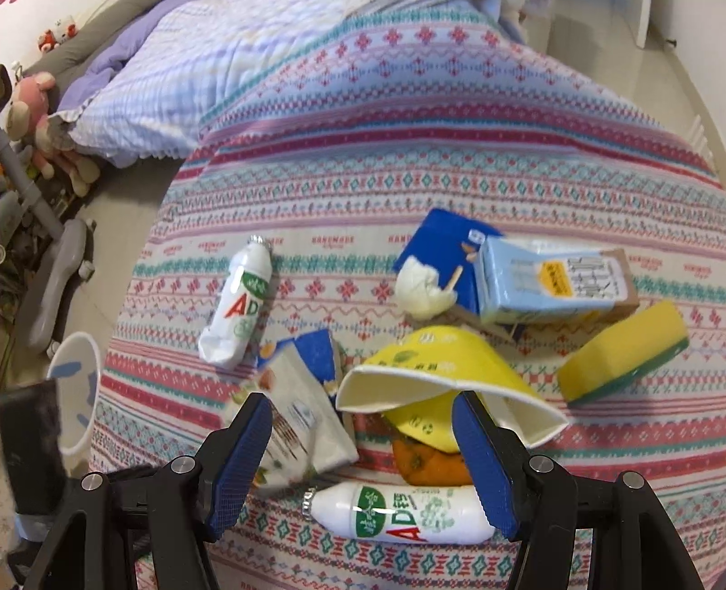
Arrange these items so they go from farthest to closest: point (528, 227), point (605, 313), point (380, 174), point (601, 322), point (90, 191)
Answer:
point (90, 191)
point (380, 174)
point (528, 227)
point (601, 322)
point (605, 313)

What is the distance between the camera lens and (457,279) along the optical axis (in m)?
0.23

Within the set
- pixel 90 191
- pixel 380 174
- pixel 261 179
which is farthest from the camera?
pixel 90 191

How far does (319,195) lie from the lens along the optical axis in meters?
0.32

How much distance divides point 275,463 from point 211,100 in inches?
20.68

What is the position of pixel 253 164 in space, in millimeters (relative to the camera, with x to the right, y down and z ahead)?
(-137, -173, 375)

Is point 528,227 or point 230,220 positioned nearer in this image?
point 528,227

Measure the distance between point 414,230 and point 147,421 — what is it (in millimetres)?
308

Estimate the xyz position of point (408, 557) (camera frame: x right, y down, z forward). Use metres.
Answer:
(0.028, 0.165, 0.176)

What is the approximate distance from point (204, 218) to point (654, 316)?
424 millimetres

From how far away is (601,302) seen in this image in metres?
0.18

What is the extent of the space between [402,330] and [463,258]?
70 mm

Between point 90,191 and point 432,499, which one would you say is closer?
point 432,499

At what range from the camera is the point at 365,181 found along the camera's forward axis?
0.32 m

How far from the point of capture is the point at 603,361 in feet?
0.44

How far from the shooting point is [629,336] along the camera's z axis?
129 millimetres

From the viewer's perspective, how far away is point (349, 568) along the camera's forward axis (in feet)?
0.59

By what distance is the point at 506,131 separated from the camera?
0.955ft

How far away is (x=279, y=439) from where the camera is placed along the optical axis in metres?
0.19

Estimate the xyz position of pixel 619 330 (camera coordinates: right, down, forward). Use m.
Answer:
(0.125, 0.012, 0.132)

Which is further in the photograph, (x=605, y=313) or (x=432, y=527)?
(x=605, y=313)

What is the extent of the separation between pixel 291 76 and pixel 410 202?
0.612 feet

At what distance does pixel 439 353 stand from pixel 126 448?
31.4cm
